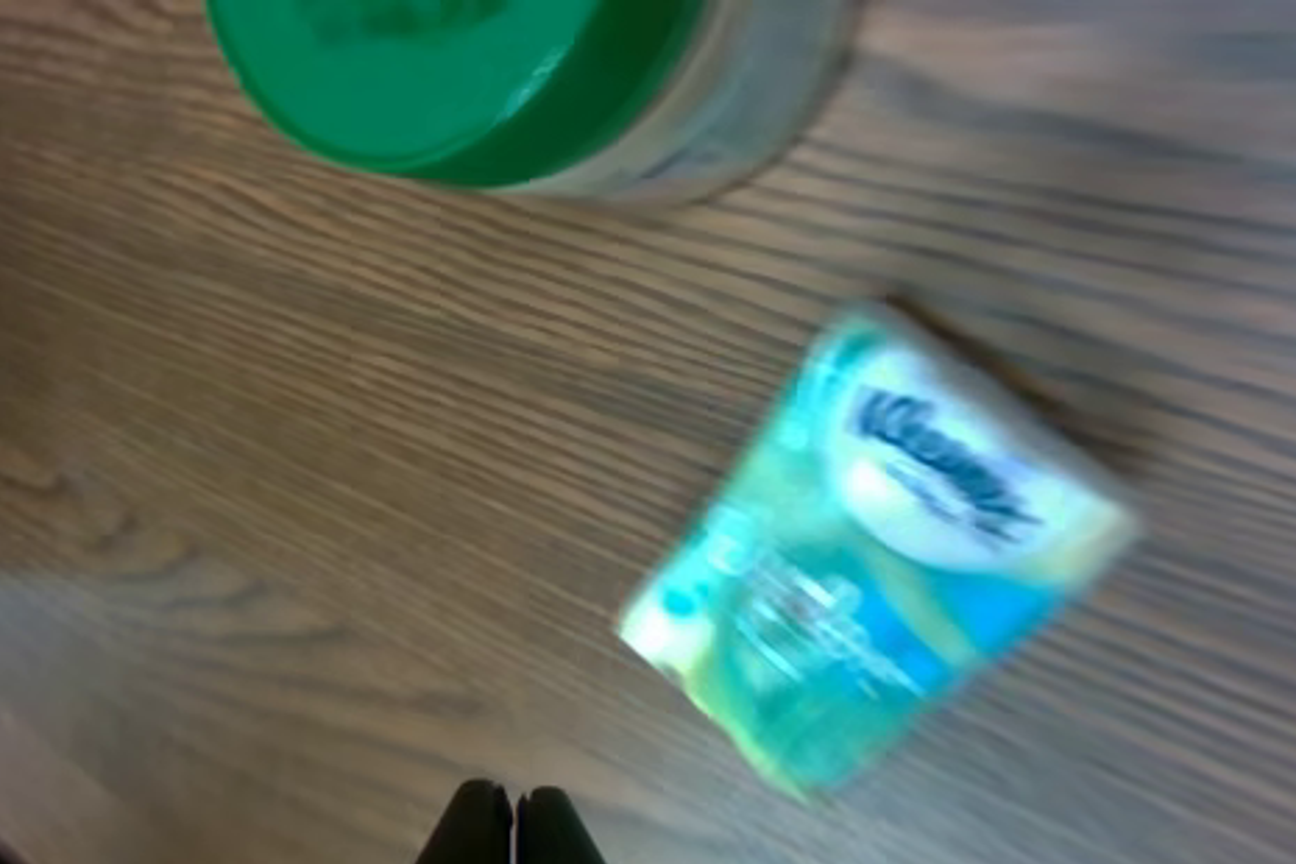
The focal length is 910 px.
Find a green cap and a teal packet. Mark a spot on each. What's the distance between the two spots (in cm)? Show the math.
Green cap: at (458, 93), depth ≈ 10.4 cm
Teal packet: at (909, 525), depth ≈ 13.9 cm
Difference across the image ≈ 8.4 cm
Depth difference = 13.9 - 10.4 = 3.5 cm
Total distance = √(difference across the image² + depth difference²) = √(8.4² + 3.5²) = 9.1 cm
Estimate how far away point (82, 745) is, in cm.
34.8
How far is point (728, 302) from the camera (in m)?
0.177
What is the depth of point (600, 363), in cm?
19.5
